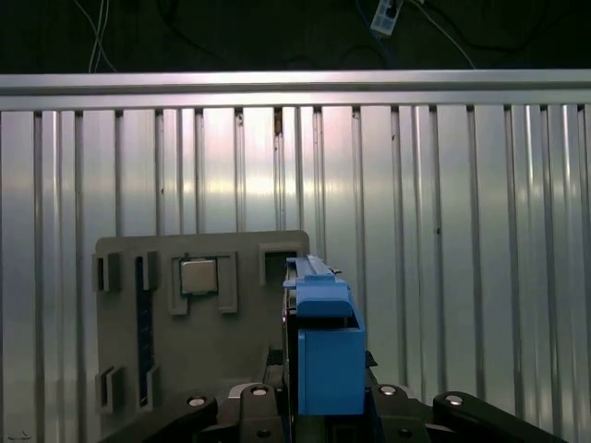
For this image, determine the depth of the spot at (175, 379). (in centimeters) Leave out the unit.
35.3

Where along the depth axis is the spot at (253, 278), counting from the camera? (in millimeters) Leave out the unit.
357

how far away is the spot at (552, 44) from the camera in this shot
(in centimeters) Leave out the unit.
126.7

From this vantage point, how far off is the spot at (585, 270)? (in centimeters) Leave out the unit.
37.9

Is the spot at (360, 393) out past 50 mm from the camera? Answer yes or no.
yes

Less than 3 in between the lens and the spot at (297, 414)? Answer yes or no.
no

